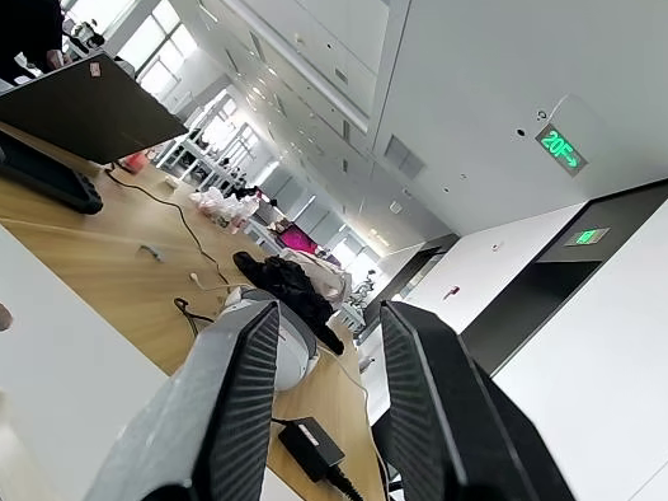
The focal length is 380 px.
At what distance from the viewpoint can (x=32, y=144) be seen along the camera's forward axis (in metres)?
0.731

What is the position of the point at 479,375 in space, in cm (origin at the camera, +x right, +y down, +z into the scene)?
(2.5, 2.1, 6.3)

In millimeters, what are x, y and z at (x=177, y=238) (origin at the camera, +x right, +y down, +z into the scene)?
(-379, -27, 941)

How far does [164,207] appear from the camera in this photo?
110.9 centimetres

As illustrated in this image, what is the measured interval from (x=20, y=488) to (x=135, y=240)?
0.565m

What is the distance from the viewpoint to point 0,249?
390 millimetres

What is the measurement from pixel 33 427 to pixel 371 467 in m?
0.524

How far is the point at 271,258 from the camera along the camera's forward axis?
4.682 feet

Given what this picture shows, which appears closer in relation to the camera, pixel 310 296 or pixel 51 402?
pixel 51 402

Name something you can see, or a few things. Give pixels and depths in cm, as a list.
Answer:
- laptop (71, 98): 71.0 cm

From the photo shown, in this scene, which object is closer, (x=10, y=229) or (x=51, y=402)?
(x=51, y=402)

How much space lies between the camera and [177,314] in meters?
0.588

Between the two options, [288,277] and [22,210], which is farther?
[288,277]

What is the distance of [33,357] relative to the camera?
302 millimetres

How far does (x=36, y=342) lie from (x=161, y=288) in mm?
312

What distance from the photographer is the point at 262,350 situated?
0.080 metres

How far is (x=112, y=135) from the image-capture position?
0.861 m

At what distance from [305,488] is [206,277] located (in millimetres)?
524
